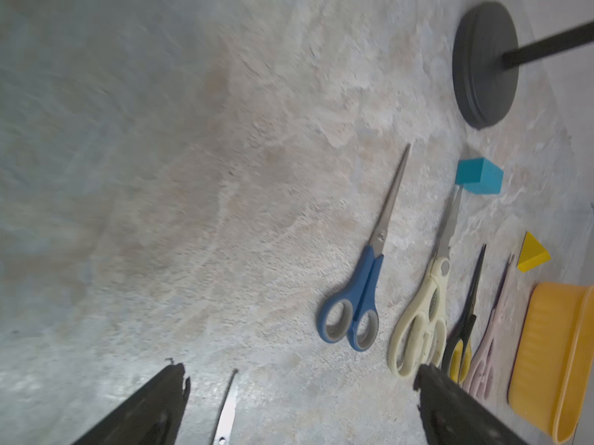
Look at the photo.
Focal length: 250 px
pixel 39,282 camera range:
10.9 centimetres
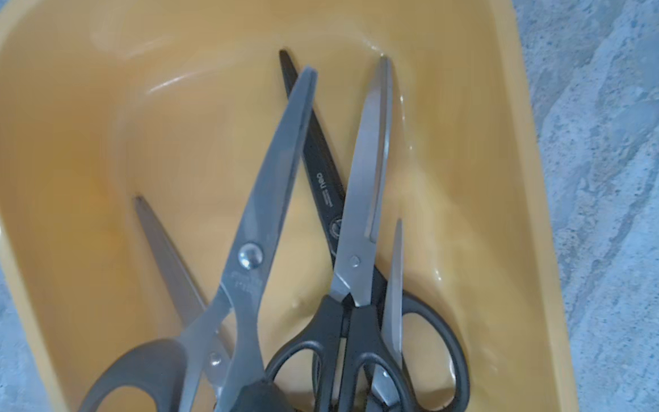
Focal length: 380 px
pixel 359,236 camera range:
16.7 centimetres
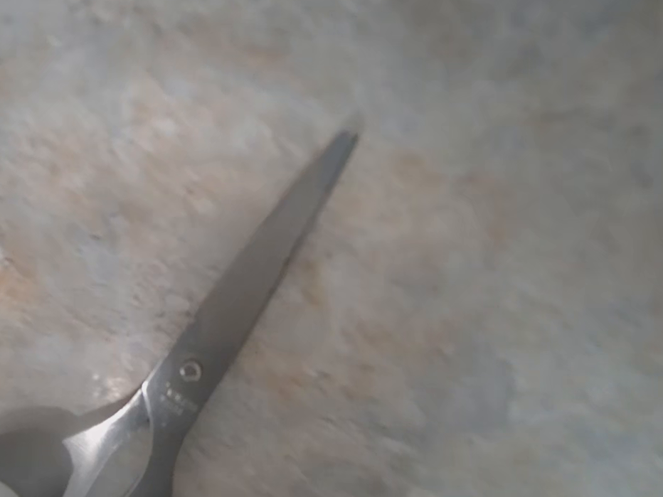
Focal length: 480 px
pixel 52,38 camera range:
7.4 centimetres
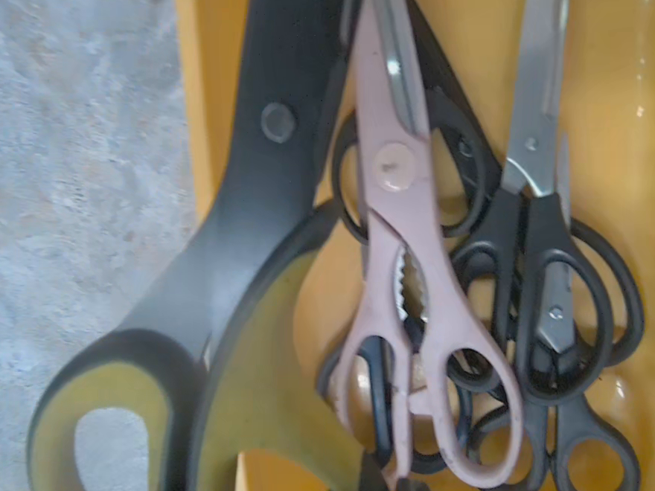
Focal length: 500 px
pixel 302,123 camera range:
8.0 centimetres
